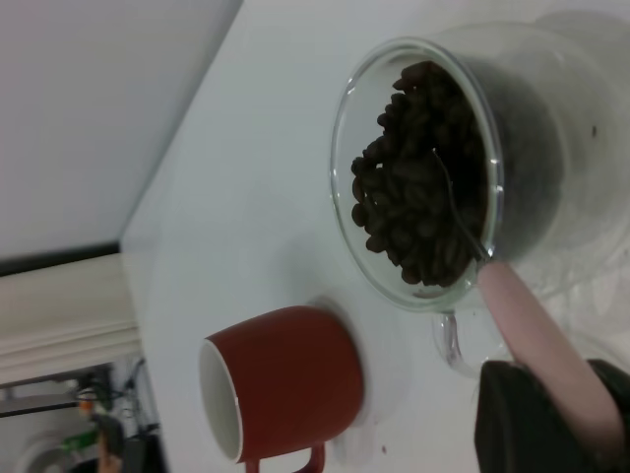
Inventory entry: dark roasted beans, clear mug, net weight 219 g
What's the spatial distance between the beans at (418, 192) and the red cup at (286, 385)? (in cm) Use a full sentence.
Answer: Taking depth into account, the beans at (418, 192) and the red cup at (286, 385) are 19.5 cm apart.
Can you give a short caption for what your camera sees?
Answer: Dark beans and mugs on a white table
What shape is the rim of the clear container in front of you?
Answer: The rim is round.
For this image, is the red cup at (286, 385) less than 10 cm away from the camera? Write 1 for yes and 0 for no.
Answer: 0
The spot at (15, 72) vs the beans at (418, 192), which is nearer the lens? Use a full sentence.
Answer: Of the beans at (418, 192) and the spot at (15, 72), the one nearer the lens is the beans at (418, 192).
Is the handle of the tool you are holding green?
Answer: No, it's pink.
the depth at the spot at (111, 76)? (in cm) Use a full sentence.
Answer: Looking through the camera, the spot at (111, 76) is about 52.9 cm away.
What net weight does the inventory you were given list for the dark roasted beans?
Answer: The inventory lists a net weight of 219 g.
